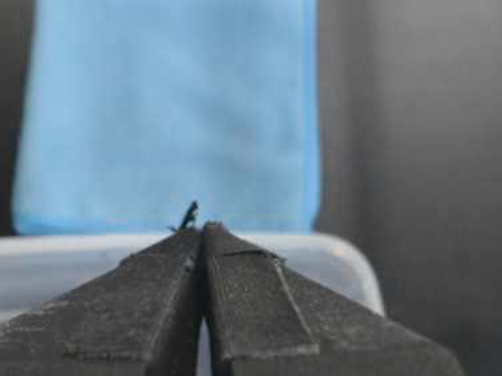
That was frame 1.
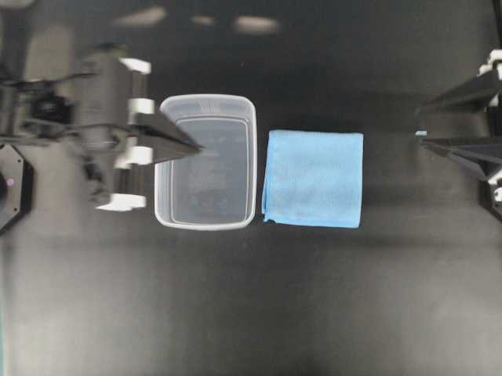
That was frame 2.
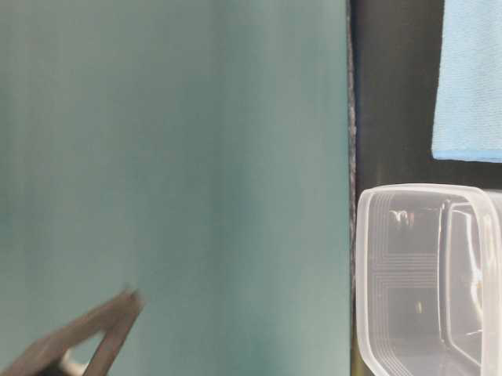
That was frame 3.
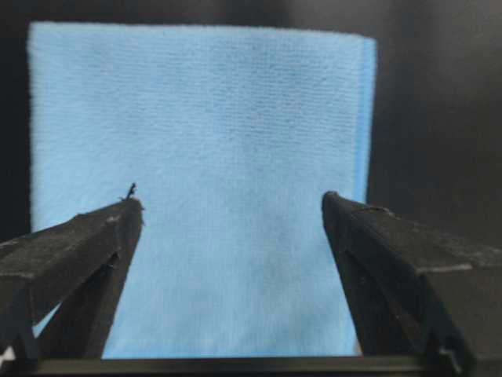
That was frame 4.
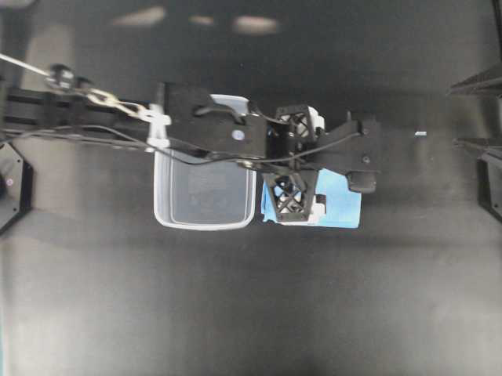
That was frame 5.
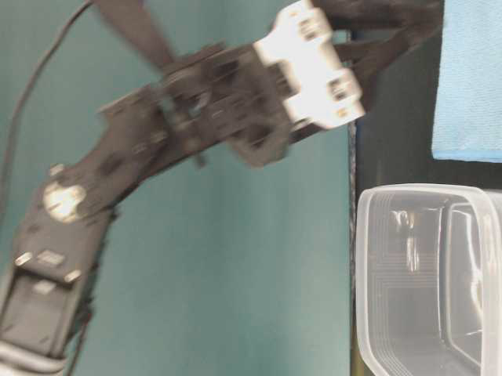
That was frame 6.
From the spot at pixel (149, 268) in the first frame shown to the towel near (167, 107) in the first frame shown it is 12.9 inches.
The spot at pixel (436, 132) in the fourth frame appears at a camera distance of 8.7 inches.
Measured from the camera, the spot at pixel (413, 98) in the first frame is 18.2 inches away.
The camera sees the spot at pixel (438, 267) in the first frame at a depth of 16.7 inches.
